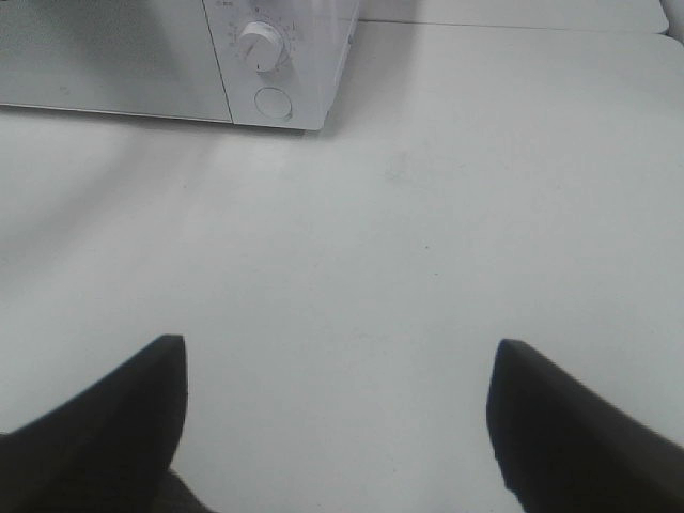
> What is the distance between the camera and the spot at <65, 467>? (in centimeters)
7
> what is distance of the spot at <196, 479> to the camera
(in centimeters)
34
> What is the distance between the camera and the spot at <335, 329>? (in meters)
0.40
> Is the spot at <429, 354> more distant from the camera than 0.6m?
No.
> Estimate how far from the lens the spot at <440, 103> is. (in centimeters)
57
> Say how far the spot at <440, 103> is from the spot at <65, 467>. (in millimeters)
545
